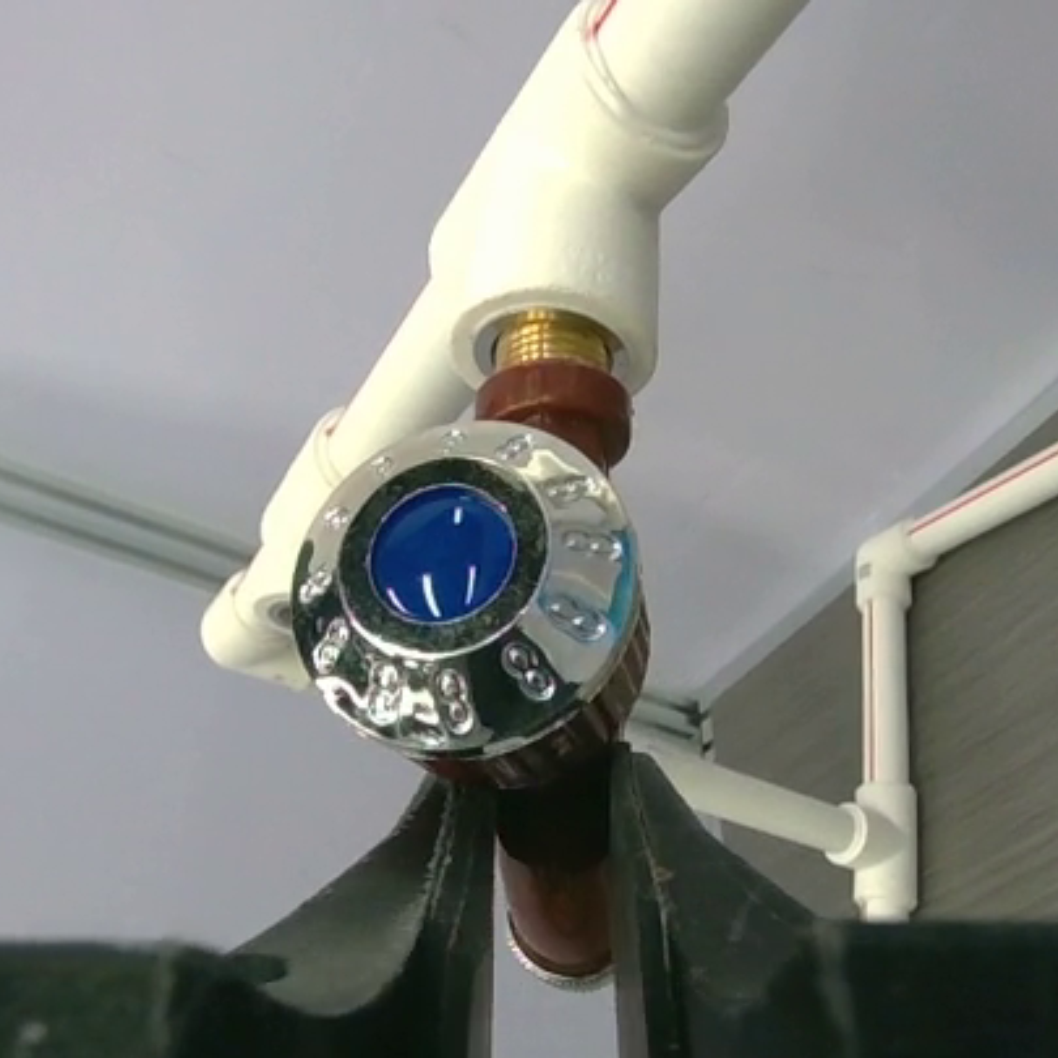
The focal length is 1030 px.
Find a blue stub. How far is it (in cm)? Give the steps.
Position in the image: (442, 549)
Edges: (390, 607), (495, 502)
Apparent size = √((495 - 390)² + (607 - 502)²) = 148 px
True size ≈ 1.6 cm
Distance = focal length · true size / apparent size = 1030 · 1.6 / 148 = 11.1 cm
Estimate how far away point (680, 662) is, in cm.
84.2
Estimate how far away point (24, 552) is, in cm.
65.2
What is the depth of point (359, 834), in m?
0.668
